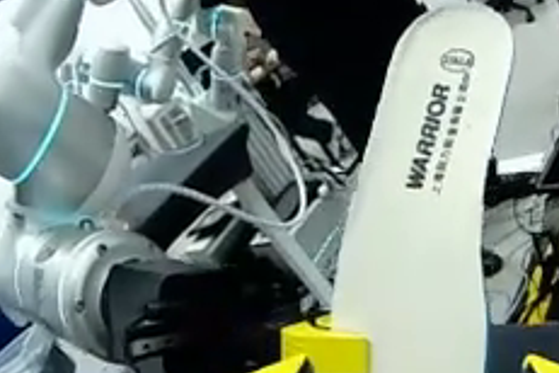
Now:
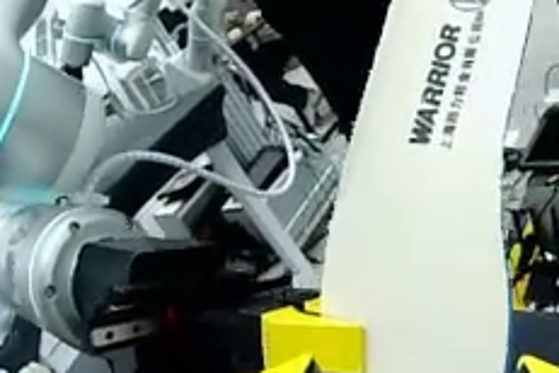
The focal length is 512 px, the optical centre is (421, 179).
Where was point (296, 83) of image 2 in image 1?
[320, 117]
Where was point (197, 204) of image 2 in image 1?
[226, 240]
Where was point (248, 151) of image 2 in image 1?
[274, 186]
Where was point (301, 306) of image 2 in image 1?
[313, 321]
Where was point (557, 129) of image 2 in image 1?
out of view
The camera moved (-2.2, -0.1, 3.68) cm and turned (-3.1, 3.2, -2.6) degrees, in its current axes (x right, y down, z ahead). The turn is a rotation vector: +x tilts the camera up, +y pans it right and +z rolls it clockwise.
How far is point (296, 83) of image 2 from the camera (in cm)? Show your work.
Match in image 1: (320, 117)
Lens distortion: small
With the camera's turn undone = (320, 117) rotated by (3.1, -3.2, 2.6) degrees = (293, 82)
Shift in x = 293 - 296 = -3 px, too small to triangulate
Depth by eye: about 258.2 cm
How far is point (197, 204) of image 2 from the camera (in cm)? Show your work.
Match in image 1: (226, 240)
Lens distortion: too large to triangulate
Depth by eye: about 194.4 cm
